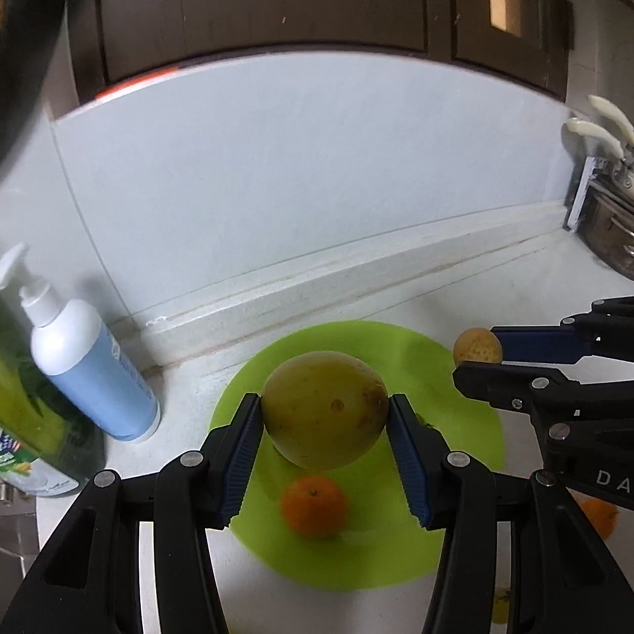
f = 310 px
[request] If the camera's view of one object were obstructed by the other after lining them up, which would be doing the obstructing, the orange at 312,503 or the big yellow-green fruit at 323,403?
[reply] the big yellow-green fruit
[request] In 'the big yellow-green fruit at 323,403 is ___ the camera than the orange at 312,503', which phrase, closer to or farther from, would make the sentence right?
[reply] closer to
